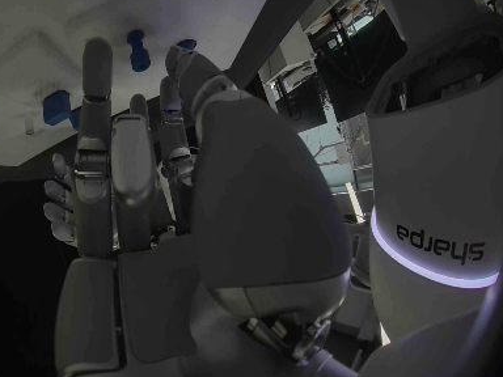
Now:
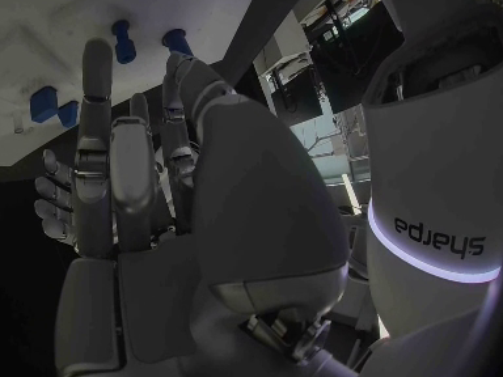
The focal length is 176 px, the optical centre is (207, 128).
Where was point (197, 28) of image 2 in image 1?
[207, 38]
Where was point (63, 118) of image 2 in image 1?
[74, 121]
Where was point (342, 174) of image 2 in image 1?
[346, 183]
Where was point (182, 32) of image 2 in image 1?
[193, 42]
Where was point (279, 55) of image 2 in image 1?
[284, 63]
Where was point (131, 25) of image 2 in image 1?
[146, 35]
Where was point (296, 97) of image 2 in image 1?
[300, 105]
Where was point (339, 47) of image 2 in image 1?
[344, 56]
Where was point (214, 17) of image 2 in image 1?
[223, 28]
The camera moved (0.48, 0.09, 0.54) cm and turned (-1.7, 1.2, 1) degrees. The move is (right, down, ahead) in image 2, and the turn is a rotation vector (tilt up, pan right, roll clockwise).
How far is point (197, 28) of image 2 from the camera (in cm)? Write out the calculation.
Match in image 1: (207, 38)
Lens distortion: too large to triangulate
Estimated depth: about 15.2 cm
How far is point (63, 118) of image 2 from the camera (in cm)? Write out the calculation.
Match in image 1: (74, 121)
Lens distortion: too large to triangulate
Estimated depth: about 13.7 cm
